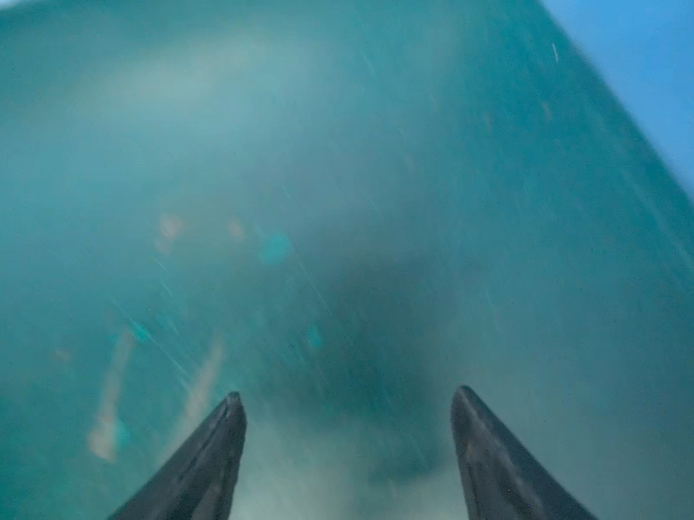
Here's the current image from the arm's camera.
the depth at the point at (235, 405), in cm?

9.2

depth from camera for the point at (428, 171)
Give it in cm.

18.3

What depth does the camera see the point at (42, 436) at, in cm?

14.9

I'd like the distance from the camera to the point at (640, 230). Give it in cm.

16.6

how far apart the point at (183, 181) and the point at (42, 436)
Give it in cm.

14.6

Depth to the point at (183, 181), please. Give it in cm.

18.9

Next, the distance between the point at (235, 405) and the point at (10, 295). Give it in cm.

18.7

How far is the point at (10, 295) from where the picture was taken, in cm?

17.1

